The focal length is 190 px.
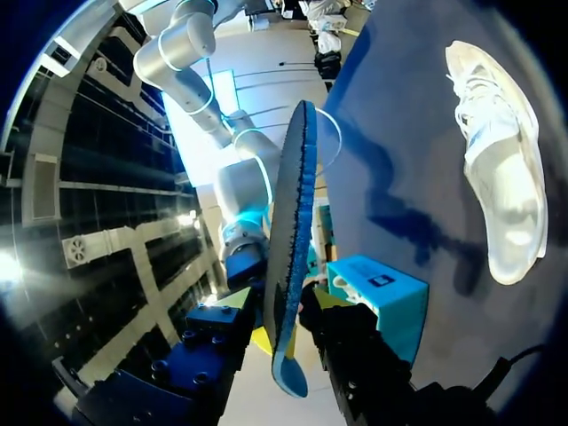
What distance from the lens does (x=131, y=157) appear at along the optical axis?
10.274 feet

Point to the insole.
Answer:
(287,222)

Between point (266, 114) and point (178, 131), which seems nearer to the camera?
point (178, 131)

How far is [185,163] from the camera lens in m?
1.588

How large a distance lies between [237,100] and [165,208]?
4009 mm

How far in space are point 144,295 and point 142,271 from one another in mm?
553

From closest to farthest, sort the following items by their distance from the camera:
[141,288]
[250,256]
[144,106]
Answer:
[250,256] < [141,288] < [144,106]

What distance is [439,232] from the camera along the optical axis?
262 millimetres

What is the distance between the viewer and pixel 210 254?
18.522 feet

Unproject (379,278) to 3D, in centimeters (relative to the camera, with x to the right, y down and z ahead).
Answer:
(24.4, 15.2, 40.9)

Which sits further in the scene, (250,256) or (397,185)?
(397,185)

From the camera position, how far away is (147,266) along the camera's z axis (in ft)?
10.939

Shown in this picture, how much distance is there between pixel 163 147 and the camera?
4.257 m

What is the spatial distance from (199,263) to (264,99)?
195.34 inches

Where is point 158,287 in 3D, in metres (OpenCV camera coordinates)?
(-2.891, 1.645, 3.479)

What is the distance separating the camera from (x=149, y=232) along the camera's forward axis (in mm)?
3586

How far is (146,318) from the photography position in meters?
2.844

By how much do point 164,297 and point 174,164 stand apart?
3.654m
